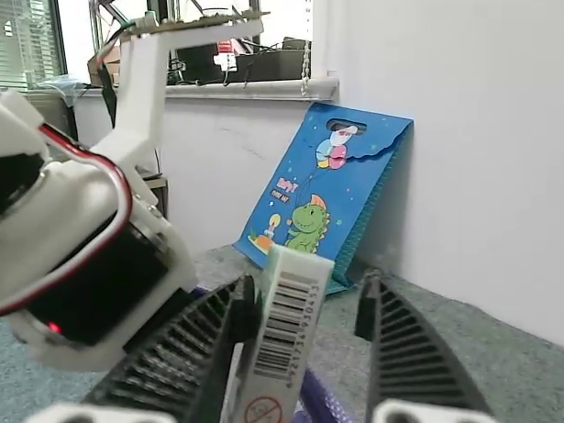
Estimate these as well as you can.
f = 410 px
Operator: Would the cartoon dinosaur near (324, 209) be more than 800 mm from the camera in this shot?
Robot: No.
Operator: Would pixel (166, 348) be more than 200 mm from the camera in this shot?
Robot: No.
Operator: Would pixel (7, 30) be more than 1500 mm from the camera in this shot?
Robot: Yes.
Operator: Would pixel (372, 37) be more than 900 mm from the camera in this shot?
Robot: No.
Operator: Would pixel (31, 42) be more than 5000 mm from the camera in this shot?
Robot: No.
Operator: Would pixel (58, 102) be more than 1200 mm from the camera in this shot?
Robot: Yes.
